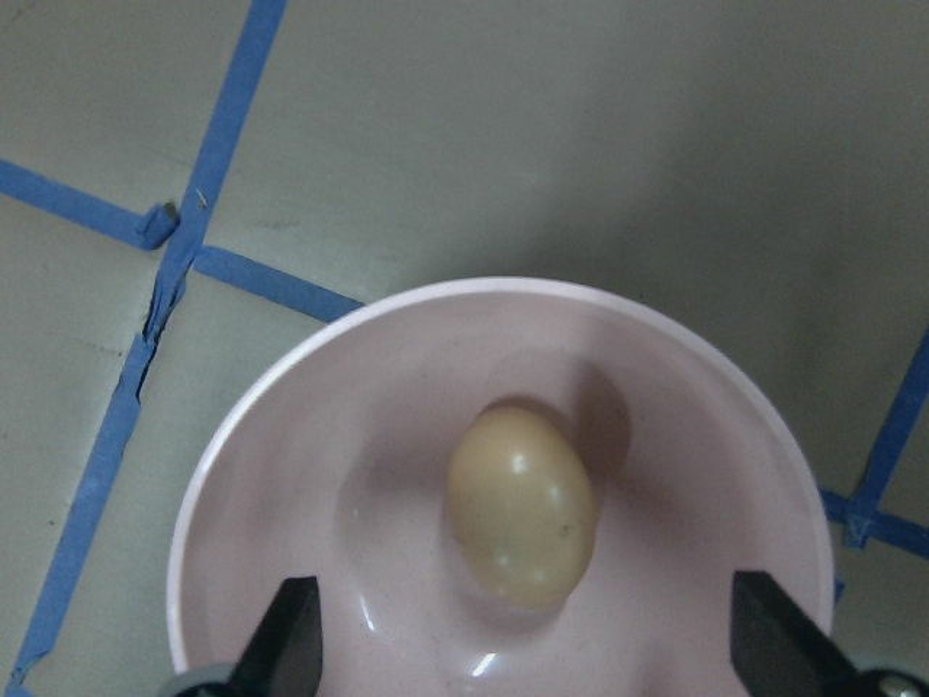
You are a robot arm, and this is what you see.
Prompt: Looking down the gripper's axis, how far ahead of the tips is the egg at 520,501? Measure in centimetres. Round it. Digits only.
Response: 2

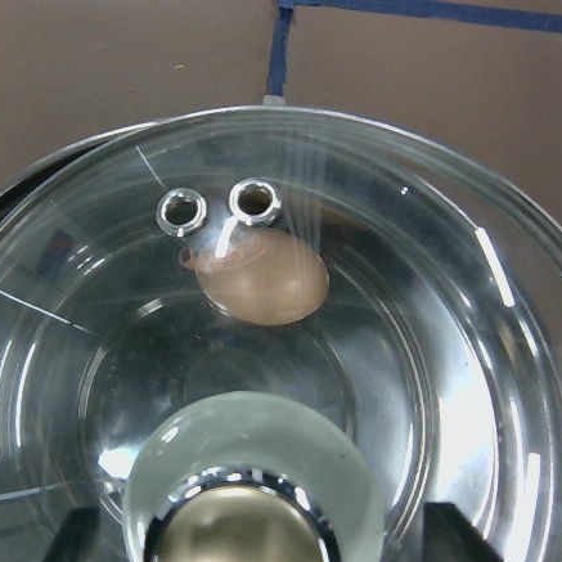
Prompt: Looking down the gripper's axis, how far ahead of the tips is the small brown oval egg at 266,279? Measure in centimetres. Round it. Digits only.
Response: 10

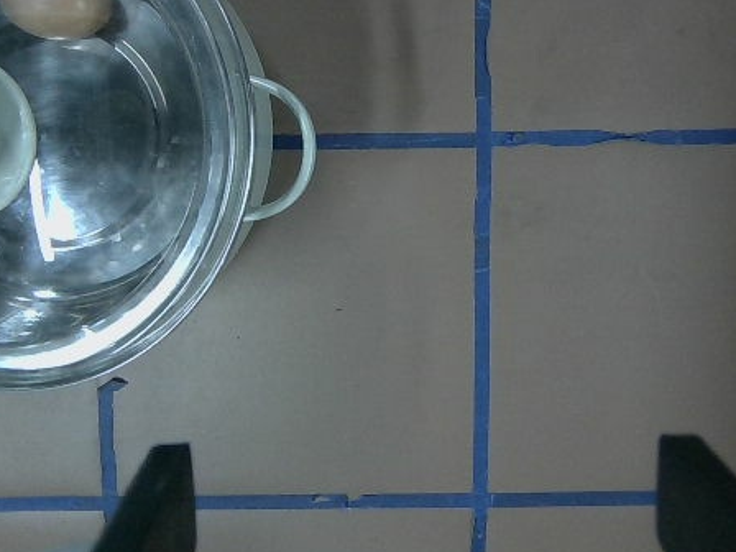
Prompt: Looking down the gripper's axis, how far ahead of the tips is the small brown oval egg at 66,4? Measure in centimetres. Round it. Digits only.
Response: 26

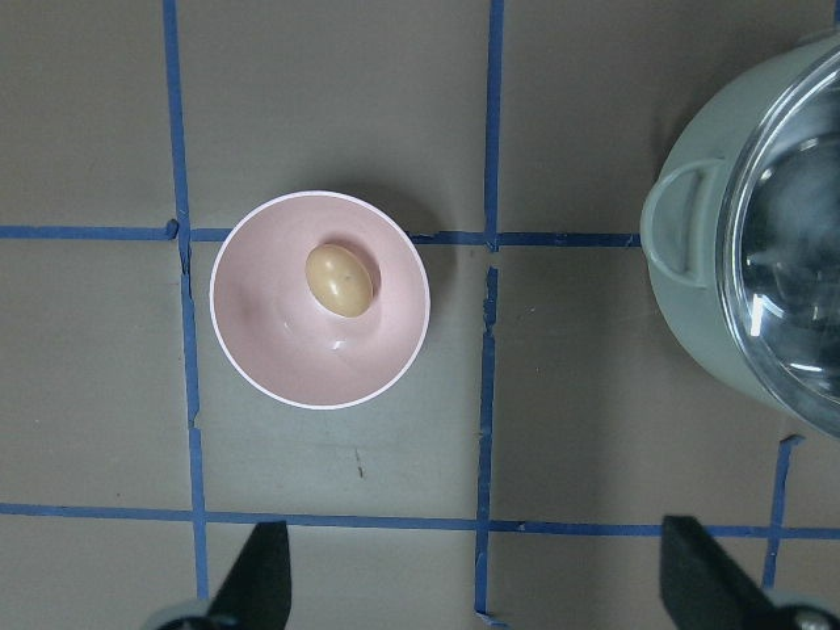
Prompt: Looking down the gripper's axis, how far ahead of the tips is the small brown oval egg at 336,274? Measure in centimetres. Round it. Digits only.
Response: 28

